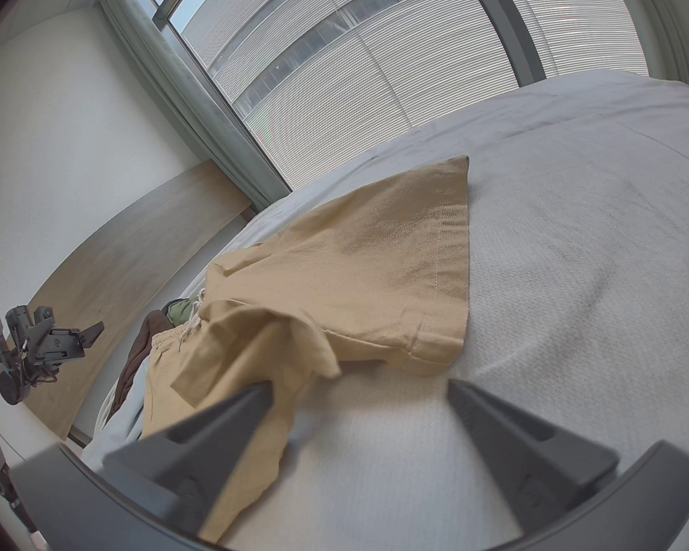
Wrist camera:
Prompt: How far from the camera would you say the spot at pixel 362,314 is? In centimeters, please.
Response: about 11.7 centimetres

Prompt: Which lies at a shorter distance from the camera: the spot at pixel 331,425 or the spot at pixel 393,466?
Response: the spot at pixel 393,466

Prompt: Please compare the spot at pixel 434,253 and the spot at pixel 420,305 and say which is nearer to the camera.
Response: the spot at pixel 420,305

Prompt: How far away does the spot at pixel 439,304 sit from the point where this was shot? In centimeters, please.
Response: about 10.7 centimetres

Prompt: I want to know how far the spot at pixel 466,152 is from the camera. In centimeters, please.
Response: about 26.0 centimetres

